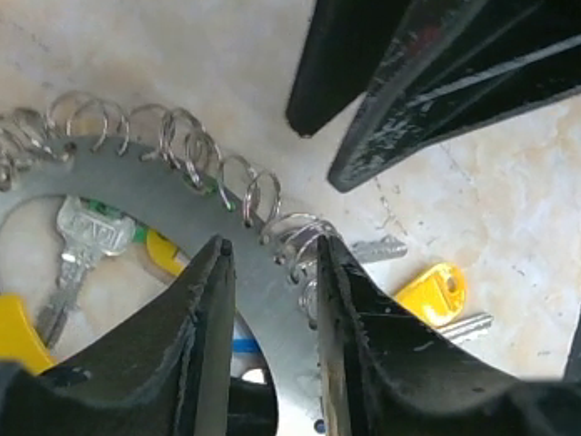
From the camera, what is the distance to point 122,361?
0.263 ft

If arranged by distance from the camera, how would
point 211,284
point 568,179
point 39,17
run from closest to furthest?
point 211,284 → point 39,17 → point 568,179

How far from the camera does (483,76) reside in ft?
0.54

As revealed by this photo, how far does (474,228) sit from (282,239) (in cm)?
8.4

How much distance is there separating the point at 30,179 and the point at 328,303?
133 mm

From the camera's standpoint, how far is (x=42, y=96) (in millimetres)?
218

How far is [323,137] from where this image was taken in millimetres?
252

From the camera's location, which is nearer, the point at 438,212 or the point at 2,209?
the point at 2,209

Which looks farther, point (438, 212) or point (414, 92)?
point (438, 212)

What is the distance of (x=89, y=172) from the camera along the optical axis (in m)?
0.21

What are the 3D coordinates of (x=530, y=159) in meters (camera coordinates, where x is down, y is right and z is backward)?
(-0.026, 0.104, -0.286)

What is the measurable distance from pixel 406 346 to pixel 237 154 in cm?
15.8

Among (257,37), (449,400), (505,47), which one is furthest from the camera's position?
(257,37)

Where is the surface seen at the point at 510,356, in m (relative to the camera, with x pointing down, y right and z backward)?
(0.052, 0.083, -0.255)

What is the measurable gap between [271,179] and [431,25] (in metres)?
0.11

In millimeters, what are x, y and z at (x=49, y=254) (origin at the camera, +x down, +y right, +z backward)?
(11, -76, -205)

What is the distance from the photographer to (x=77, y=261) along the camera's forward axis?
0.680 feet

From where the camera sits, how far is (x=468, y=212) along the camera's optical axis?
267 mm

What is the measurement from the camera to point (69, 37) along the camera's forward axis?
0.744 ft

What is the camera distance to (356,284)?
11.6 cm

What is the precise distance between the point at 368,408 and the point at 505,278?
211mm

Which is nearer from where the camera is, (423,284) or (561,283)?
(423,284)

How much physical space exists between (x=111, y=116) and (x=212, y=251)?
109 mm
